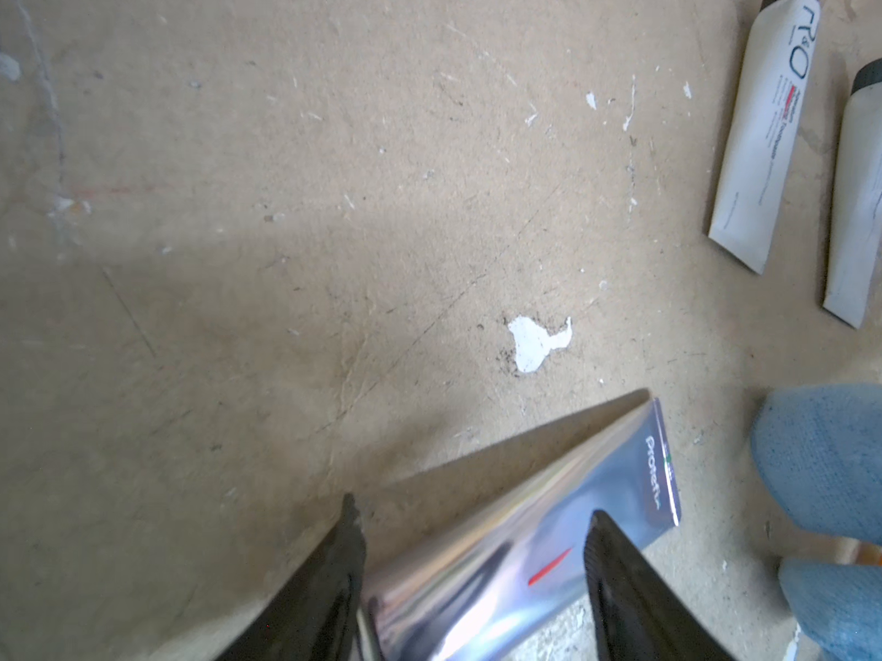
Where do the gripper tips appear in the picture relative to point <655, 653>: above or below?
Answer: above
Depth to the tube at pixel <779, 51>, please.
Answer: approx. 7.9 inches
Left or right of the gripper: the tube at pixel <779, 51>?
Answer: right
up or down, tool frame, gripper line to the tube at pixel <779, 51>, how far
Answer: 4.8 inches up
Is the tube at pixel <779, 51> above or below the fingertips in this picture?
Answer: above
